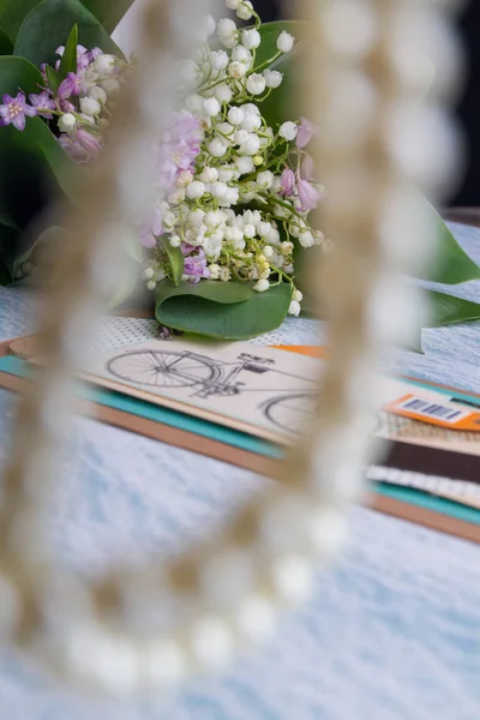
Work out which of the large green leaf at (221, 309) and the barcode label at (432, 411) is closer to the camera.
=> the barcode label
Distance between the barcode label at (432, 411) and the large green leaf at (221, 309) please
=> 13.0 centimetres
